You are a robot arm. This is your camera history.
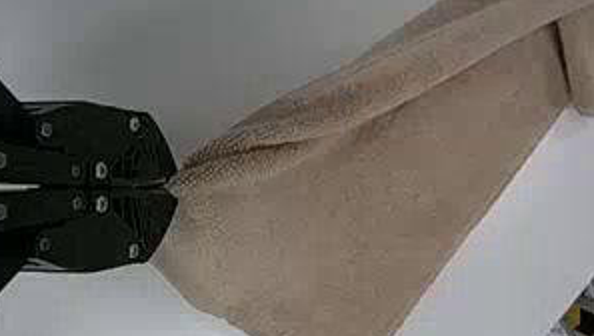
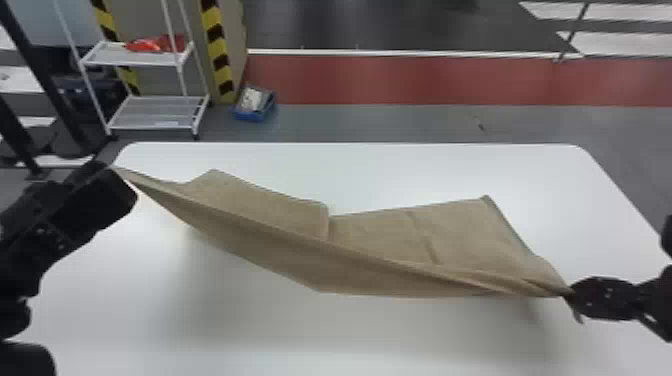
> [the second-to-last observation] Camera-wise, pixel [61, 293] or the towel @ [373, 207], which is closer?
pixel [61, 293]
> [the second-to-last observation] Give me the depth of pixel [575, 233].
20.0 inches
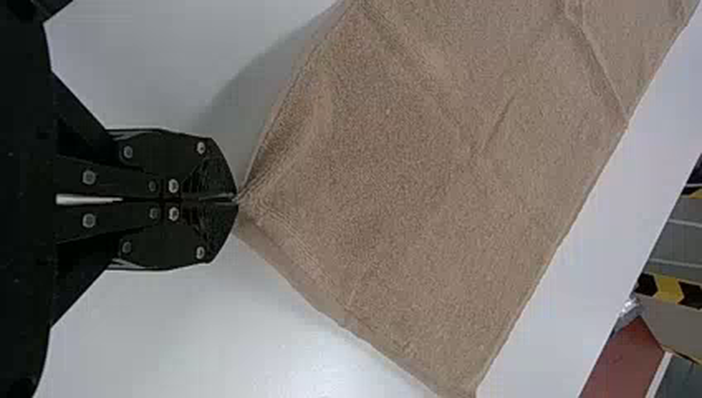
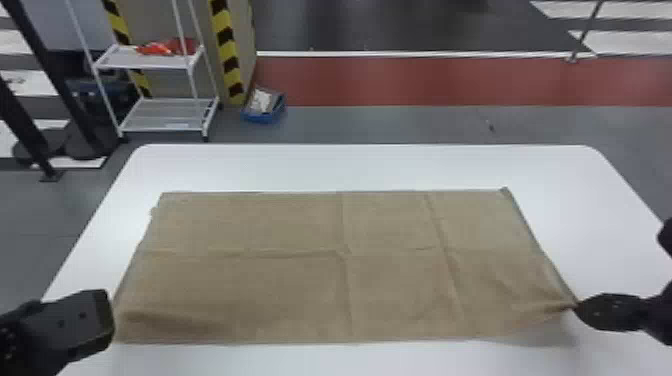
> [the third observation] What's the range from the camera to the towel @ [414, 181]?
12.0 inches
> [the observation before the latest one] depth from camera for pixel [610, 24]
15.7 inches
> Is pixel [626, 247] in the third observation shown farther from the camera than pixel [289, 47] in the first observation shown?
yes
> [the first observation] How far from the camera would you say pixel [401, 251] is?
15.5 inches
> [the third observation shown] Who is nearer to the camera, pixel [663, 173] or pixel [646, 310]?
pixel [663, 173]
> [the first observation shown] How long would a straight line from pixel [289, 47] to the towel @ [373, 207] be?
6.0 inches
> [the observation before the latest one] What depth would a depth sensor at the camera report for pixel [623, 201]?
17.9 inches
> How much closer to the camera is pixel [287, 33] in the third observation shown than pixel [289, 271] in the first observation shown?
3.5 inches
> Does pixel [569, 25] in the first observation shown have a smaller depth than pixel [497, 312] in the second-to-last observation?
no
